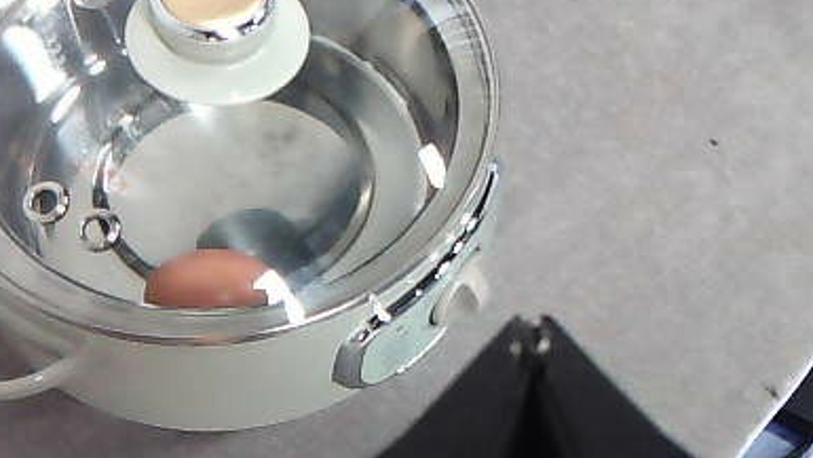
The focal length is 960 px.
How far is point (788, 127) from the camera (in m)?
0.631
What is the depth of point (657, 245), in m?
0.568
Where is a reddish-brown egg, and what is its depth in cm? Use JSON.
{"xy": [210, 277], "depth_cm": 40.3}
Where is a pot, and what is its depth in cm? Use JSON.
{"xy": [188, 157], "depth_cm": 52.2}
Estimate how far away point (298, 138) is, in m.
0.542
